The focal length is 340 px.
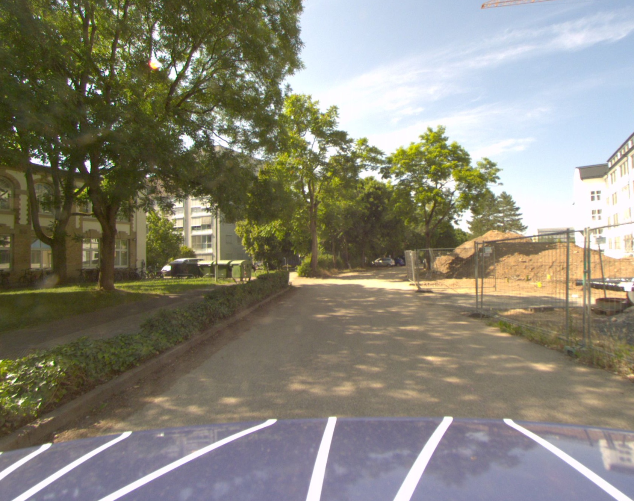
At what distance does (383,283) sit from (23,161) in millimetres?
18801

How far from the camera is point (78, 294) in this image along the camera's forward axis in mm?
15070

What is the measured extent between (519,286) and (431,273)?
832cm

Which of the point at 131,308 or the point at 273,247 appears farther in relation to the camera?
the point at 273,247

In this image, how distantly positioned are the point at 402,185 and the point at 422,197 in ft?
14.9

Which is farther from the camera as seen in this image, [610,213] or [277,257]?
[610,213]

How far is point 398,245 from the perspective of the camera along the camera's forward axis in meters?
57.6

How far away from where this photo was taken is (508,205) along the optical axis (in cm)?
7648

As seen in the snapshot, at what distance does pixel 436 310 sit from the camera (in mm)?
11001

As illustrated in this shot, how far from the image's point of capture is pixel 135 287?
59.2ft

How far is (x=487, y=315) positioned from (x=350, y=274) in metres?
21.4

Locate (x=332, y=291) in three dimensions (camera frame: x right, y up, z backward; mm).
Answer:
(865, -2067, -17177)

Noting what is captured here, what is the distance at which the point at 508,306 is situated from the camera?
37.9 feet

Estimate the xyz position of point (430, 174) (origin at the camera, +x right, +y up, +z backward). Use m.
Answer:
(8.45, 5.55, -24.61)

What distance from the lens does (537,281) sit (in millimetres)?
19064

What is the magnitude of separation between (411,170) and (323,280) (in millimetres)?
10850

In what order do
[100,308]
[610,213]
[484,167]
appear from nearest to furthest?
[100,308] < [484,167] < [610,213]

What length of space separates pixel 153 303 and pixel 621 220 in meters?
73.6

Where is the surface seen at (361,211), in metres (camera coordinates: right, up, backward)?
(4.22, 3.58, -31.39)

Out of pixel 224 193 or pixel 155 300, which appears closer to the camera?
pixel 224 193

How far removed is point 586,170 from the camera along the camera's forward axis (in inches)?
2681

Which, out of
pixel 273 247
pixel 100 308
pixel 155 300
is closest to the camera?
pixel 100 308

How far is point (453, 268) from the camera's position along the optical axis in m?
28.6
